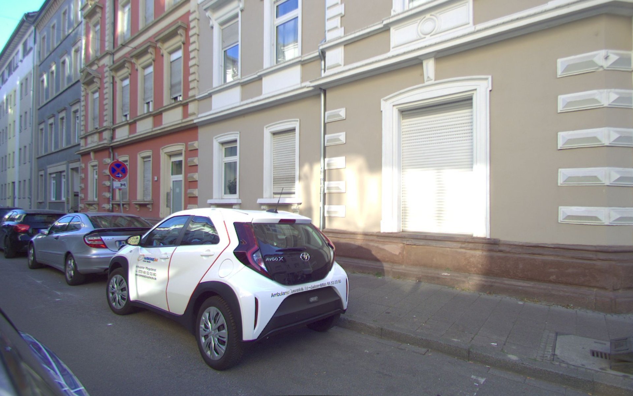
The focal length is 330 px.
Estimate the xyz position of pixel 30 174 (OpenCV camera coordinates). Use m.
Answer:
(-21.98, -1.68, 25.68)

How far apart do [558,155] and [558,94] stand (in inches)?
35.1

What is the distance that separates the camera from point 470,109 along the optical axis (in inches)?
236

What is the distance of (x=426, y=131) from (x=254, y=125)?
501 centimetres

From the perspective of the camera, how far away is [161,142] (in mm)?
12863

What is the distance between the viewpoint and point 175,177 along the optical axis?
12653 millimetres

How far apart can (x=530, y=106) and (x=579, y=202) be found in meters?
1.55

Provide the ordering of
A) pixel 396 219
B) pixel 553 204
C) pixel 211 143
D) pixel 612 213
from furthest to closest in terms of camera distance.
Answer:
pixel 211 143 > pixel 396 219 > pixel 553 204 > pixel 612 213

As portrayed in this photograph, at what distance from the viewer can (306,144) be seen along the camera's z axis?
8.29 m

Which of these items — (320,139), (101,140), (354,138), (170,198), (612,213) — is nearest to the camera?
(612,213)

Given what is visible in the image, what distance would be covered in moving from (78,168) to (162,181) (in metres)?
9.66

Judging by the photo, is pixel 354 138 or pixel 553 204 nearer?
pixel 553 204

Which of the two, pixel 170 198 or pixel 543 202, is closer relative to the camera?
pixel 543 202

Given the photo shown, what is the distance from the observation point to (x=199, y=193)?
11.2m

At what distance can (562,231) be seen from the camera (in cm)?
488

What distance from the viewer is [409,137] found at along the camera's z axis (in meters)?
6.66

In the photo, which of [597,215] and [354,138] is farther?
[354,138]

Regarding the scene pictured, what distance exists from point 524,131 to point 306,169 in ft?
15.3

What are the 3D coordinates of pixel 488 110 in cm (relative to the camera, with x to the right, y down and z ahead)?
(297, -141, 552)

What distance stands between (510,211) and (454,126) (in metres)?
1.79

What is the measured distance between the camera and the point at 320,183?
7.97 m

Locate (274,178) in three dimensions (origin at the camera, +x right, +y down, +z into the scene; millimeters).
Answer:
(-1048, -493, 9177)

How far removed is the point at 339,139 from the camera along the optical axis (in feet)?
24.0
